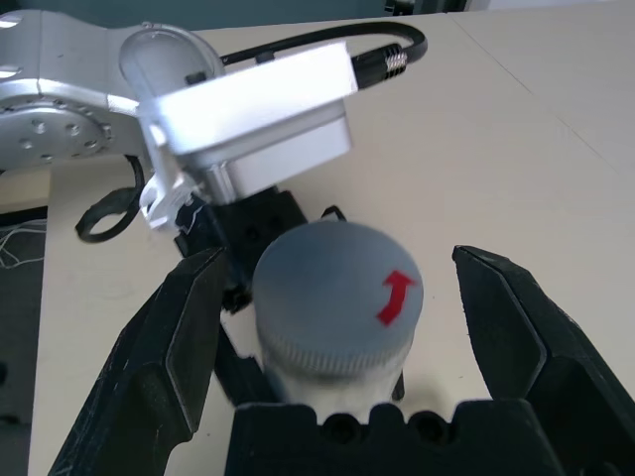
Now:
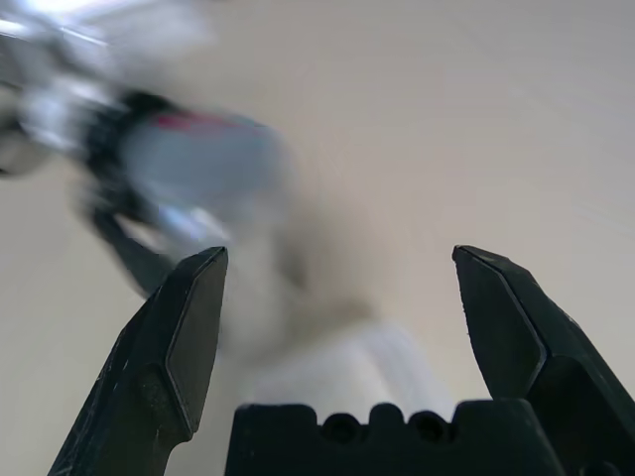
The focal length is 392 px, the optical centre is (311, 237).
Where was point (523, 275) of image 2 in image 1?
on the gripper
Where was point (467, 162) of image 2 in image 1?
[535, 224]
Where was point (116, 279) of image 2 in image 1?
hidden
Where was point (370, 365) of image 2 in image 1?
hidden
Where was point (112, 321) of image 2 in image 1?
hidden
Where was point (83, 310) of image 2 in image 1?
hidden
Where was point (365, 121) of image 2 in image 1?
[427, 174]
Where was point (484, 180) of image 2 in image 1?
[553, 246]
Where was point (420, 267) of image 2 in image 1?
hidden
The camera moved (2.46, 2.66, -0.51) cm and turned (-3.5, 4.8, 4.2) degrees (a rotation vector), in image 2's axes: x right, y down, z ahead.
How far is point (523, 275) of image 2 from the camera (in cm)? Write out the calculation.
Match in image 1: it moves with the camera, so can't triangulate
Depth by eye ≈ 9.8 cm
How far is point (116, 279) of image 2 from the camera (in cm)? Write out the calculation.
Match in image 1: hidden, so can't triangulate
Depth by eye ≈ 29.9 cm
